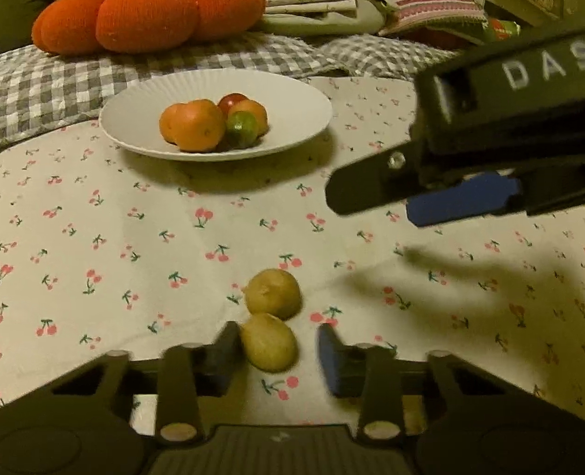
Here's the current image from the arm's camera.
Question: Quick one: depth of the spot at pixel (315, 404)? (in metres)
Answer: Roughly 0.14 m from the viewpoint.

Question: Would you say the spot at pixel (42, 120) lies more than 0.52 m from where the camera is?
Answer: No.

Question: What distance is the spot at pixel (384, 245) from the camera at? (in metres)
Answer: Approximately 0.22 m.

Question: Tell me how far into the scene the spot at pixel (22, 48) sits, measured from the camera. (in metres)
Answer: It's about 0.51 m away.

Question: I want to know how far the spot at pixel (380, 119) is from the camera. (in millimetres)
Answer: Estimated at 388 mm.

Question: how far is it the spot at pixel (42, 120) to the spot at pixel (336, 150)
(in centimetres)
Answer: Close to 32 cm.

